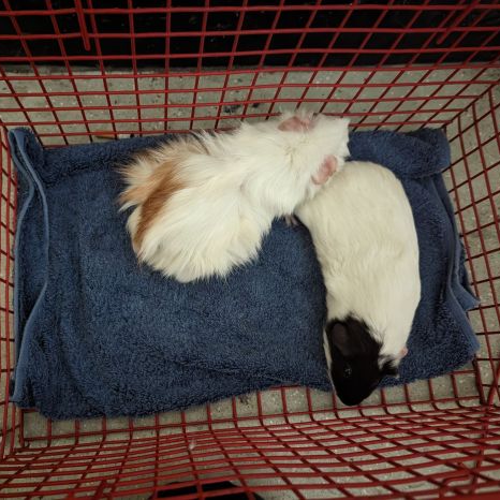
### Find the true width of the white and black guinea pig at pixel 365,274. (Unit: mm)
89mm

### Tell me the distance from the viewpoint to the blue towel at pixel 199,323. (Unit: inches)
22.3in

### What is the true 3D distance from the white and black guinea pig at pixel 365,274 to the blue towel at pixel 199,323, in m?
0.175m

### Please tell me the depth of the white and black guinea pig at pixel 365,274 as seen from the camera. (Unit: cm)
51.1cm

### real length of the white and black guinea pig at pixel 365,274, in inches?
8.7in

